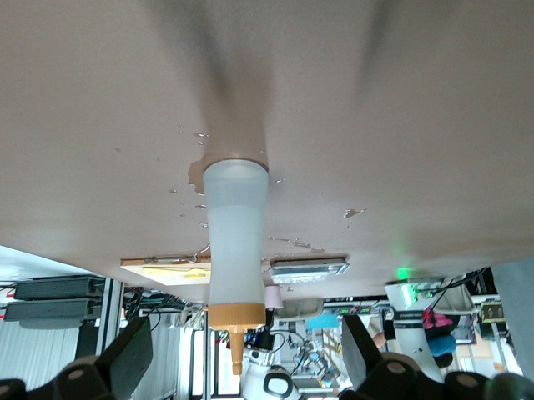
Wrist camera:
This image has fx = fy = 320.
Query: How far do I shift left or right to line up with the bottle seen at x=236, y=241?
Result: left: 1.8 cm
